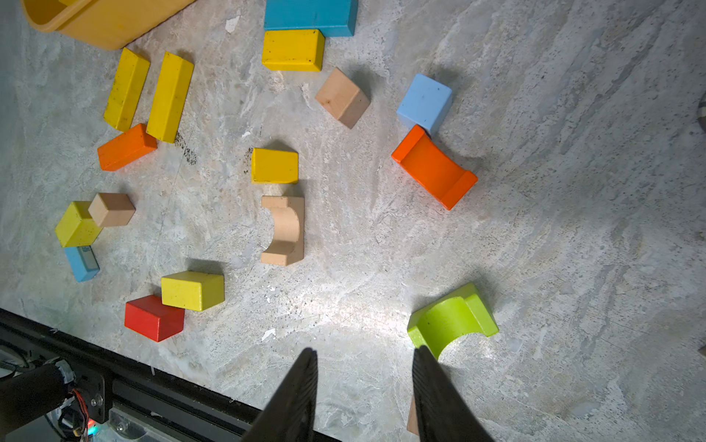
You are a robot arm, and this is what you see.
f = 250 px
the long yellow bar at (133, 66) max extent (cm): 8.6
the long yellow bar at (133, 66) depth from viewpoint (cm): 29.6
